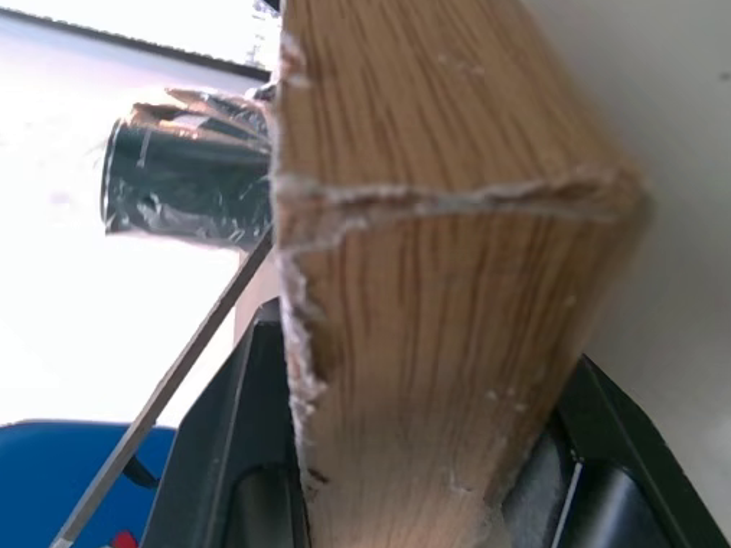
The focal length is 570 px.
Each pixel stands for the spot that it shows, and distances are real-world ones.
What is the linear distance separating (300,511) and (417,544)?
2.9 centimetres

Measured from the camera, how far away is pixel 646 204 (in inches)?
2.50

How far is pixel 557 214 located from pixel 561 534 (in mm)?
37

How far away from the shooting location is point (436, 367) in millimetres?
60

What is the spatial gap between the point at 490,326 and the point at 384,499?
32mm

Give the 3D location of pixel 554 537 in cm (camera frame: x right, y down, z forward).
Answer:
(2.2, 3.1, 6.7)

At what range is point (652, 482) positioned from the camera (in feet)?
0.206

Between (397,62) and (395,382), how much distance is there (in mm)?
35

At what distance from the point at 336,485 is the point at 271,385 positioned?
0.59 inches

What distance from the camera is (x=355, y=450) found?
6.6 centimetres

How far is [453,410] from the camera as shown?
63 mm

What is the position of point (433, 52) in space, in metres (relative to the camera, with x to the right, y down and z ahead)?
(0.008, -0.026, 0.066)

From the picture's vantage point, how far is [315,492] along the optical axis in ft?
0.231

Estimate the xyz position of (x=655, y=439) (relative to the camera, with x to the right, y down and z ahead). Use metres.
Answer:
(0.034, 0.020, 0.068)

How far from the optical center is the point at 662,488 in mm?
63

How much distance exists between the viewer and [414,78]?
6.3 centimetres

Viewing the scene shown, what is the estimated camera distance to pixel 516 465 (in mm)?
71

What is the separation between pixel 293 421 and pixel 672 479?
43 millimetres
